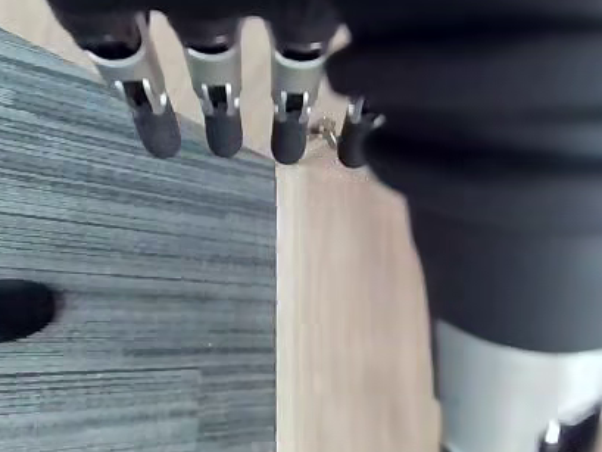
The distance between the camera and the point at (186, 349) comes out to 577 millimeters.
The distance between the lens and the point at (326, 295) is 639 millimeters.
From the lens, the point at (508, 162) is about 44 millimeters away.
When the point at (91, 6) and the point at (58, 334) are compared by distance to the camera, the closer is the point at (91, 6).
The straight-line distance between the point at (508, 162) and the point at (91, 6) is 66 millimeters.
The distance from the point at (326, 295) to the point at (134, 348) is 267 millimeters.
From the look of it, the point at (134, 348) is 542 millimeters from the camera.
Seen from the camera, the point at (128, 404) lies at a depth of 525 millimeters.
